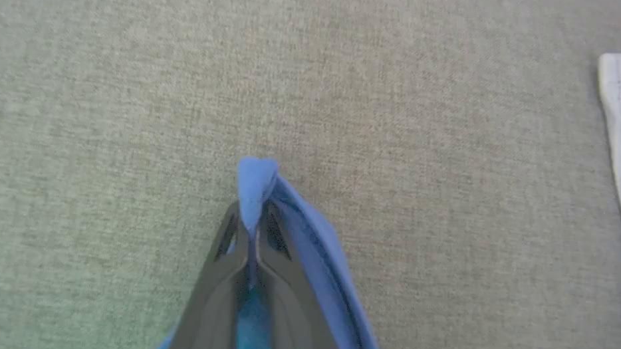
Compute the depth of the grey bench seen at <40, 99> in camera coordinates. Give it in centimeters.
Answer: 11.0cm
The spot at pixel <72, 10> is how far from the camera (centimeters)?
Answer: 12.0cm
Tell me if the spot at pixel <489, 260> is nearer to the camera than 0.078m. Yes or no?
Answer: no
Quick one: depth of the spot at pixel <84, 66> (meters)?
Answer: 0.116m
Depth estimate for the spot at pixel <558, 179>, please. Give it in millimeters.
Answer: 152mm
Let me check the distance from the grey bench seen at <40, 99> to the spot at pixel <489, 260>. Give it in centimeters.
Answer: 18.4cm
